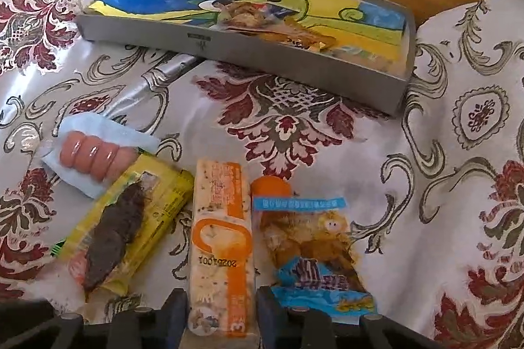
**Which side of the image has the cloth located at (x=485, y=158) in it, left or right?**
right

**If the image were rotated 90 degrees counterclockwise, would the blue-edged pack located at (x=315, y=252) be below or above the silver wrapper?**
above

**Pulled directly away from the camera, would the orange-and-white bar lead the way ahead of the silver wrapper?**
no

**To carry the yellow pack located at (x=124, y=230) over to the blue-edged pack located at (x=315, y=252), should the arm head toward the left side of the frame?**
no

